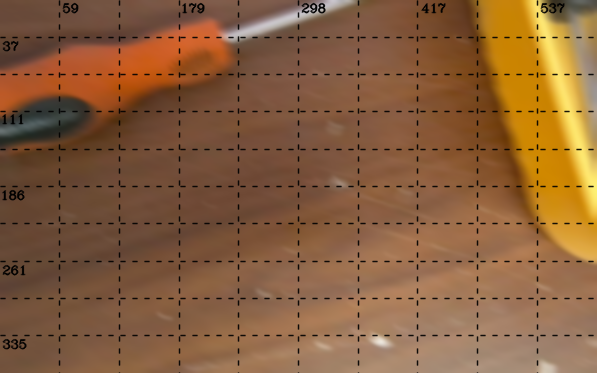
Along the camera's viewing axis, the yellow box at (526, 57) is 0.156 m out.
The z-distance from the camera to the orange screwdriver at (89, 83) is 0.180 m.
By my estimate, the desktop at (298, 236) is 0.203 m from the camera.
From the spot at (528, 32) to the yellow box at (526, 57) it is 0.010 m.
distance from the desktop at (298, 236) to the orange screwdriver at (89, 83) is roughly 0.096 m
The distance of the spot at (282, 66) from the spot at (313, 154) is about 0.040 m.
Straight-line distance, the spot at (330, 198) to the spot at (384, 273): 0.039 m.
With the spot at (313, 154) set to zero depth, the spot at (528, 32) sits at -0.057 m.
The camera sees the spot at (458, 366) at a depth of 0.199 m.
